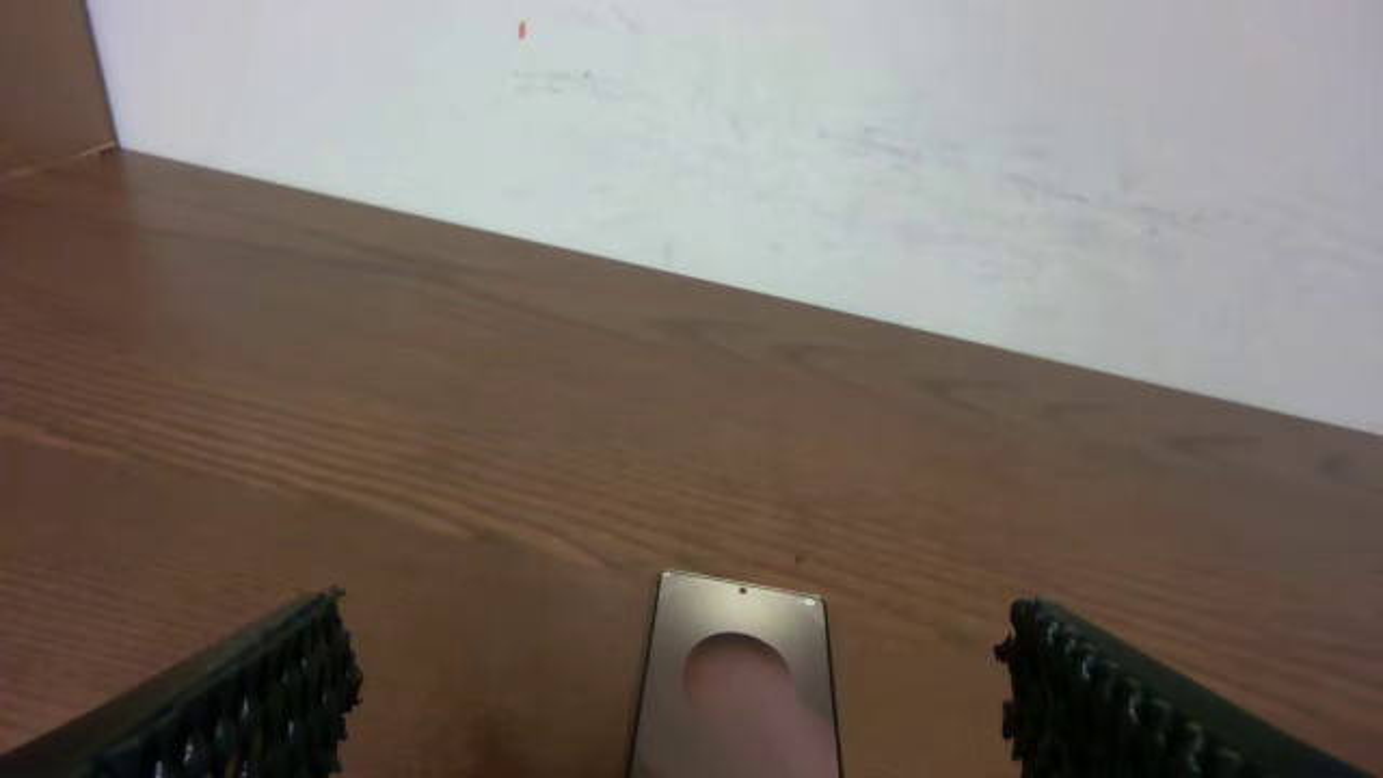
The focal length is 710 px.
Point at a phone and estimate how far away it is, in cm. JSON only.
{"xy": [737, 694], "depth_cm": 27.3}
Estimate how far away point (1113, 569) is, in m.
0.376
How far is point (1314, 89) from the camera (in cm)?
50.0
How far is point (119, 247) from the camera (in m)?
0.458
